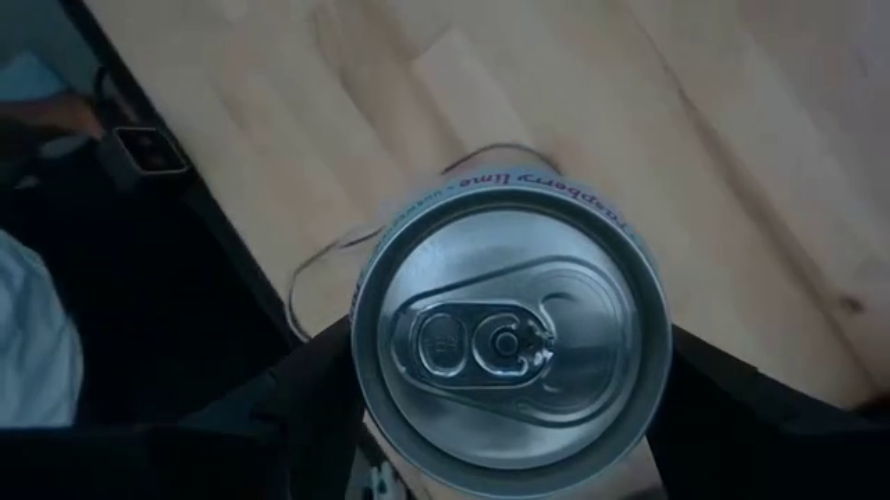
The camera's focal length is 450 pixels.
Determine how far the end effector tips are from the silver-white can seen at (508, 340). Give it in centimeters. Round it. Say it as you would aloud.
three centimetres
